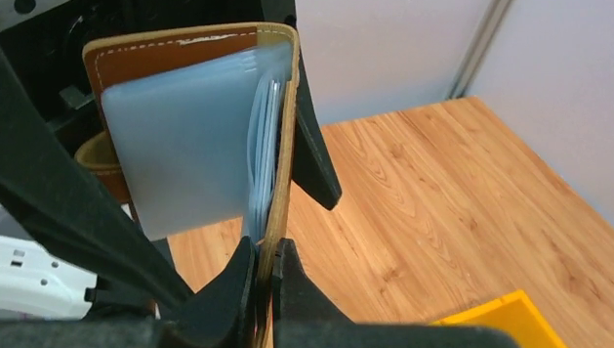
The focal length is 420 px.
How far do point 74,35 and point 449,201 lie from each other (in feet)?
2.174

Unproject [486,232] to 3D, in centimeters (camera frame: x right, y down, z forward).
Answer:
(28.7, 9.4, 68.0)

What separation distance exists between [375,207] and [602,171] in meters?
0.401

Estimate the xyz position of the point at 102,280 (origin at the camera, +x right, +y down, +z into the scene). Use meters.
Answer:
(-0.189, 0.098, 0.373)

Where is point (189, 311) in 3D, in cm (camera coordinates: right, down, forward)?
(-2.3, 2.7, 8.1)

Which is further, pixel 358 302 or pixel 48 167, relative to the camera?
pixel 358 302

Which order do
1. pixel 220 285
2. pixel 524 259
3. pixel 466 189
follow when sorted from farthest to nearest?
1. pixel 466 189
2. pixel 524 259
3. pixel 220 285

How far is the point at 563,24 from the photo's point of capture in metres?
0.744

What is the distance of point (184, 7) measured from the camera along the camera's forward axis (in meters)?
0.152

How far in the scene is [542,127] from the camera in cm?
81.8

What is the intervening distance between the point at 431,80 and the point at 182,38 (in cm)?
84.3

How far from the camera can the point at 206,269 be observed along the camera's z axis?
56.4 centimetres

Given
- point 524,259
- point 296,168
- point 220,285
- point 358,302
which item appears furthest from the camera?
point 524,259

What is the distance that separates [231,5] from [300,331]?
0.509 ft

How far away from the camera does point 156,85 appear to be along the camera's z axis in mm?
132

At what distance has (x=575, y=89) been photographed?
748 mm

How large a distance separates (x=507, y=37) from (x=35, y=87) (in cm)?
88.4

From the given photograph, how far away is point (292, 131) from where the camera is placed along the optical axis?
0.132 m

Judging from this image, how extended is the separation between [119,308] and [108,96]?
0.305 metres

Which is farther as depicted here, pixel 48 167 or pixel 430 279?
pixel 430 279

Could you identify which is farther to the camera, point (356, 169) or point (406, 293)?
point (356, 169)

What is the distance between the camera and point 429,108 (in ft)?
2.916

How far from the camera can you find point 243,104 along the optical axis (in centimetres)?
14.3
